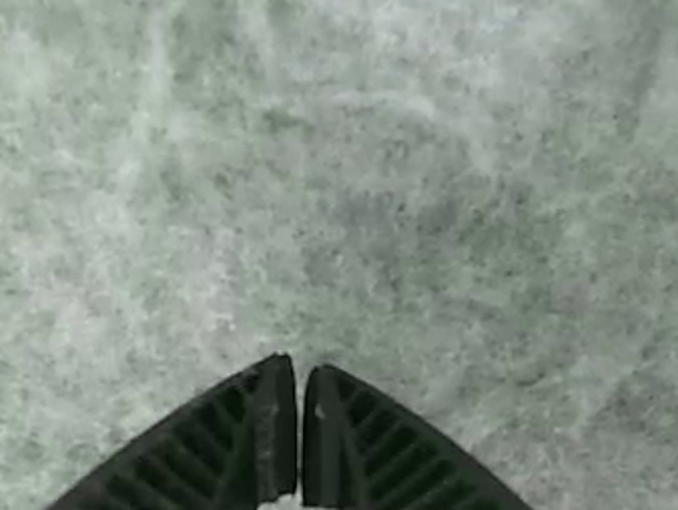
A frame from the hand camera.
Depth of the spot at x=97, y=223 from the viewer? Close to 0.132 meters.
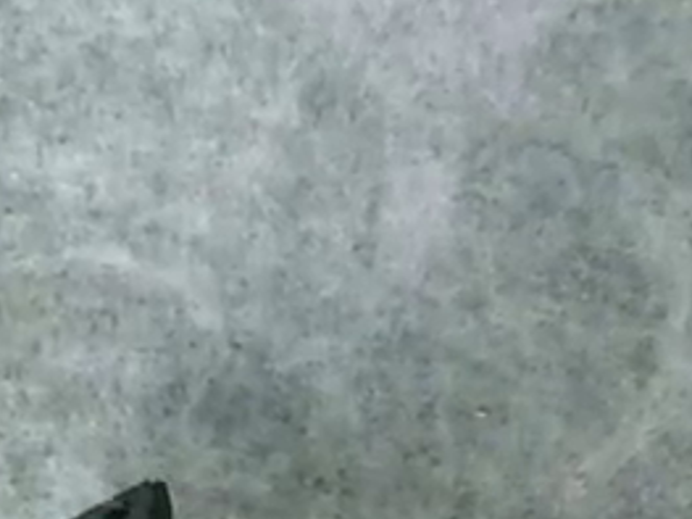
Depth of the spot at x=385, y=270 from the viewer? Close to 0.145 meters.
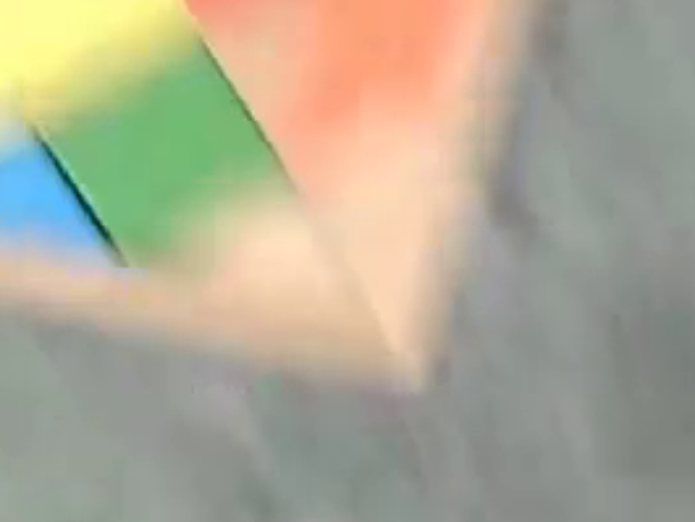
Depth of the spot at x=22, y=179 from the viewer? Close to 0.248 meters.
